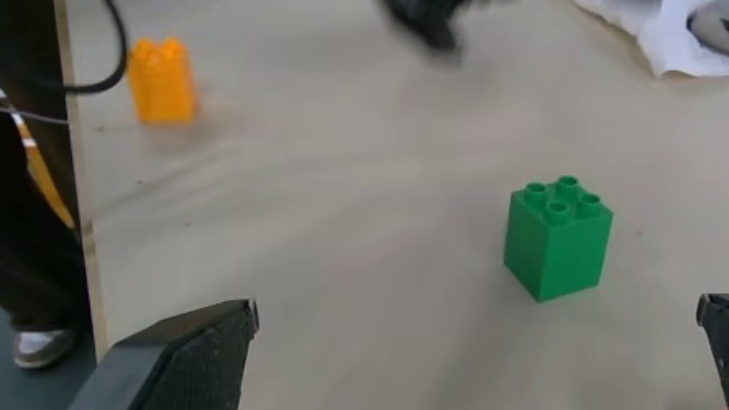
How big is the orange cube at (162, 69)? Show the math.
Actual span ≈ 5.0 cm
Edges: (162, 40), (162, 123)
Apparent span = 123 − 40 = 83 px
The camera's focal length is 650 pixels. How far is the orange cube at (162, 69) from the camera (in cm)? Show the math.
Depth = focal length × actual span / apparent span = 650 × 5.0 / 83 = 39.2 cm
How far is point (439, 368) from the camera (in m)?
0.240
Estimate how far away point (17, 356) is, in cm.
117.6
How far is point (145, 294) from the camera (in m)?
0.272
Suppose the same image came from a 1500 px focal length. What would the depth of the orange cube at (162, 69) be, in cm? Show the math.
Depth = focal length × actual span / apparent span = 1500 × 5.0 / 83 = 90.4 cm
